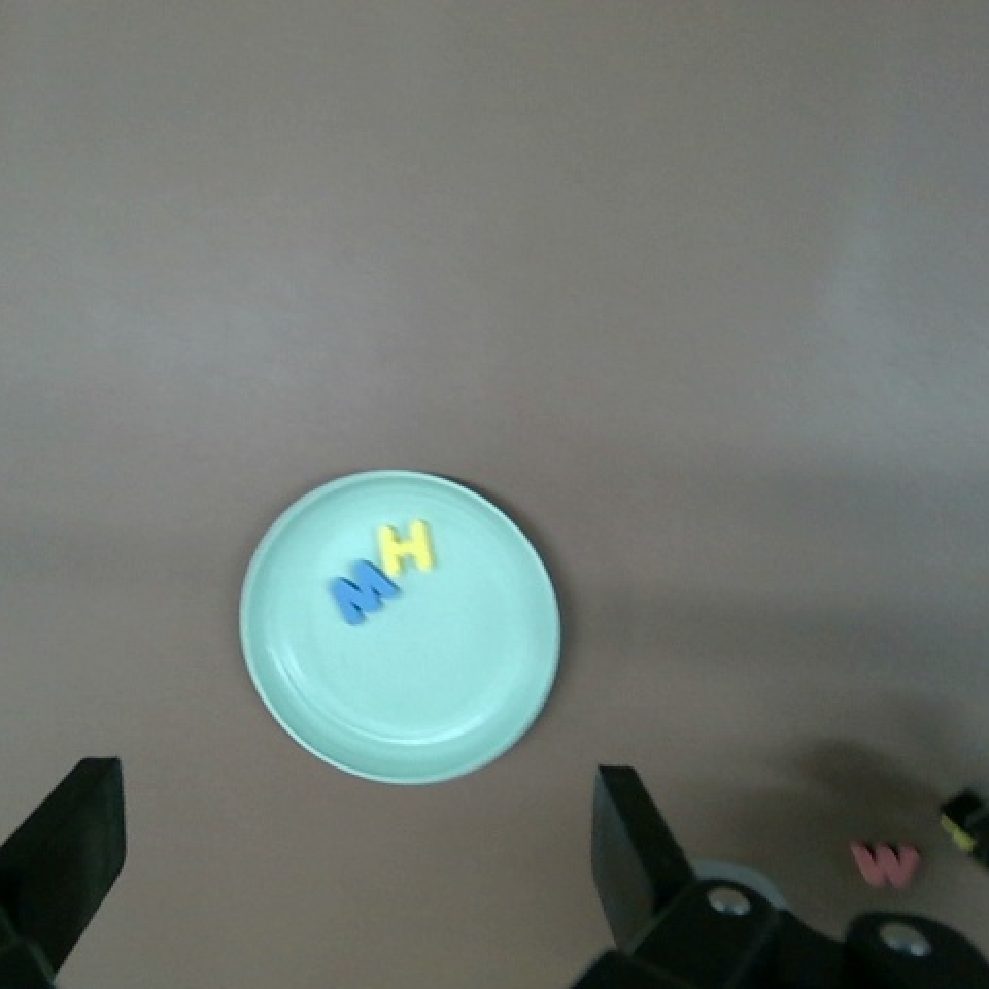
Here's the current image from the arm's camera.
### The yellow letter — how much sideways and how much up or down to line up? A rough figure will do. Reply in plain English.
Shift it 1 mm to the right and 2 mm up.

### fingertips to the mint green plate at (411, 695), forward component along the approach axis only? A rough figure will do. Reply in plain English.
That'd be 351 mm.

### How far is the mint green plate laterally from where the fingertips are? A rough figure will do. Reply in plain English.
From here, 10 mm to the right.

### Along the approach direction, how far must the gripper still advance to reach the yellow letter? A rough figure will do. Reply in plain English.
344 mm or so.

